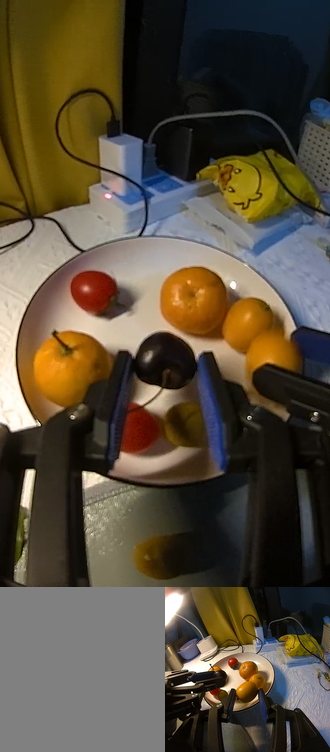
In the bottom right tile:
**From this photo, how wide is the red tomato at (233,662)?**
Side to side, the width of the red tomato at (233,662) is about 3.1 cm.

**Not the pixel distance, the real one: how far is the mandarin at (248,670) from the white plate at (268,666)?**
From the mandarin at (248,670) to the white plate at (268,666) it is 5.4 cm.

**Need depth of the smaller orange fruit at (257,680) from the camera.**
Measured from the camera, the smaller orange fruit at (257,680) is 14.1 cm away.

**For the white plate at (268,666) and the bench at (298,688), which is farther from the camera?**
Of the white plate at (268,666) and the bench at (298,688), the one with the larger depth is the white plate.

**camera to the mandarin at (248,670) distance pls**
In camera coordinates, the mandarin at (248,670) has a depth of 16.4 cm.

